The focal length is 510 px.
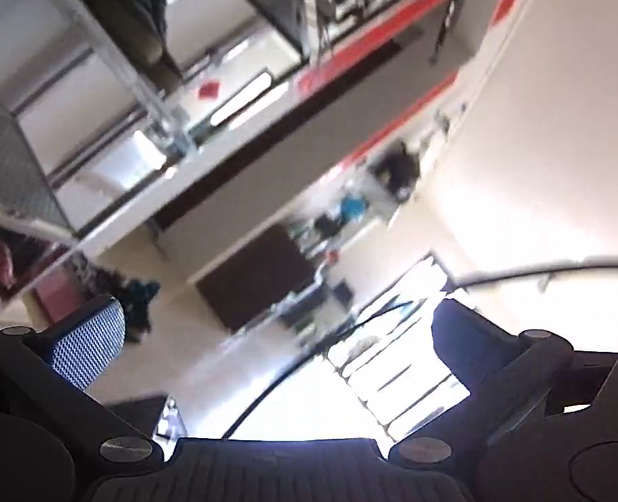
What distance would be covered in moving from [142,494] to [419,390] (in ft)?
15.351

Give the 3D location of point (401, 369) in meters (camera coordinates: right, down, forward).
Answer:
(0.837, 1.077, 4.464)

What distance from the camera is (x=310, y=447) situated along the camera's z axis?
2.67 inches

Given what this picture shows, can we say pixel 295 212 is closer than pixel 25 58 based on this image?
No

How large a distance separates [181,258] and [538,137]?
2.701m

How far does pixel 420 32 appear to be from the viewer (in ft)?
10.096

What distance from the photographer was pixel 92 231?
2.675 ft

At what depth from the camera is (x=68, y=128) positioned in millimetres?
973

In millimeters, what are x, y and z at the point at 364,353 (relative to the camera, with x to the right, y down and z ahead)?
(494, 917, 4455)

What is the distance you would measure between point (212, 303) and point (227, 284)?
155 mm

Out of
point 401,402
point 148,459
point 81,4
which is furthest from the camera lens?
point 401,402

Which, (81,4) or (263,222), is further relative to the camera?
(263,222)

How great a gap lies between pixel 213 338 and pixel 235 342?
0.256 m

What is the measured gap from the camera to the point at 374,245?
15.524 ft

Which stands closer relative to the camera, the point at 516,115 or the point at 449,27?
the point at 449,27

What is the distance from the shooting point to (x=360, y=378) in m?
4.382

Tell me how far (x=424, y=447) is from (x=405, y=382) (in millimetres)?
4599

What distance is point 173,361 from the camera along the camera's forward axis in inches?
115.47

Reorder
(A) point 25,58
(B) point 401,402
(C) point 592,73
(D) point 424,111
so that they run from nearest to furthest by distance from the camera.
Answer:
(A) point 25,58, (C) point 592,73, (D) point 424,111, (B) point 401,402

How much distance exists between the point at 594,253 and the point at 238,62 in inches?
143.18

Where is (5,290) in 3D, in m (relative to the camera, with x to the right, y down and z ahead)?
(-0.524, 0.083, 0.772)

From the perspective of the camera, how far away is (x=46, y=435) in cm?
6.5

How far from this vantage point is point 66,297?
49.48 inches
